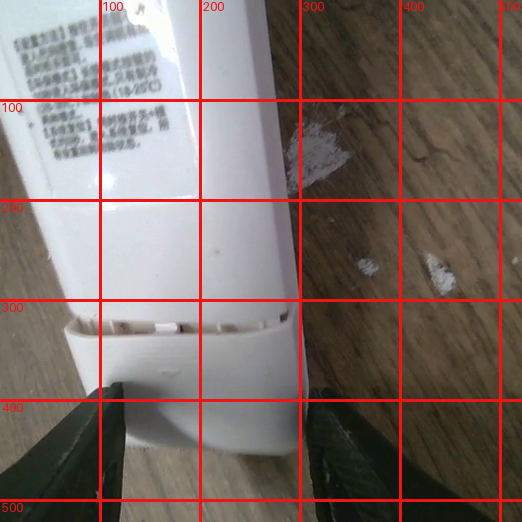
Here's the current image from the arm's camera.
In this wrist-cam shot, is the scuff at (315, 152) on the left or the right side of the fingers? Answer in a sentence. The lateral correction needed for the scuff at (315, 152) is to the right.
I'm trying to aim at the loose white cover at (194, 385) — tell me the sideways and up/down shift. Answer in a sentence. Lining the jaws up with the loose white cover at (194, 385) requires a translation of 7 mm left and 10 mm up.
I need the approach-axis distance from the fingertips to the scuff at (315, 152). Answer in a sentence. For the fingertips to be even with the scuff at (315, 152), the arm must advance 42 mm.
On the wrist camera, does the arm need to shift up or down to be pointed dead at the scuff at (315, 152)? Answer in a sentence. Judging by the wrist camera, the tool tip reaches alignment with the scuff at (315, 152) by moving up.
